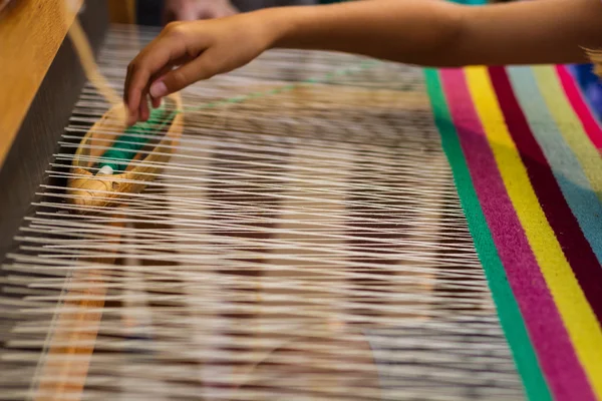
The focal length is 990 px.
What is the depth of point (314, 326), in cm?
74.0
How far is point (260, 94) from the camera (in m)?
1.031
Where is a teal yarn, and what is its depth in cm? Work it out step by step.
Location: (132, 141)
Opposite edges: (98, 167), (165, 110)
Apparent size = √((165 - 98)² + (167 - 110)²) = 88 px
True size ≈ 8.0 cm
Distance from the camera = focal length × true size / apparent size = 990 × 8.0 / 88 = 90.0 cm
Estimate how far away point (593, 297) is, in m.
0.773
